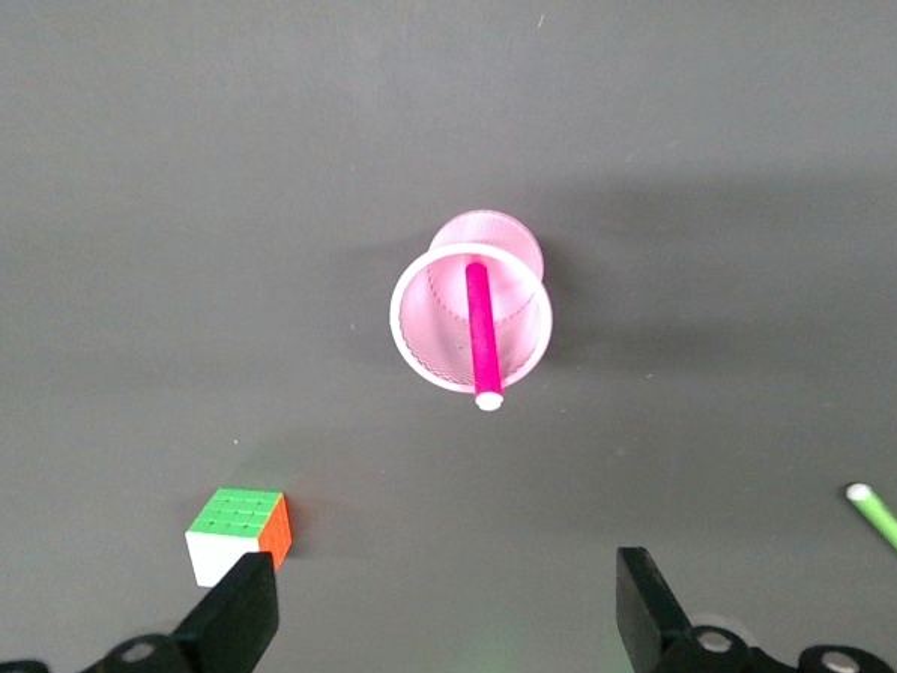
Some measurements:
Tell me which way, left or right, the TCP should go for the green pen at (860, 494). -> Right.
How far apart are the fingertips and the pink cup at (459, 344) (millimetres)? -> 236 mm.
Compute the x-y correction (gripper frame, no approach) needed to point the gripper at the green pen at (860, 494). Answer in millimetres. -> 309 mm right, 66 mm down.
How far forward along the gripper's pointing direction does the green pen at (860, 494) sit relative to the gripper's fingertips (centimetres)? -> 29.3 cm.
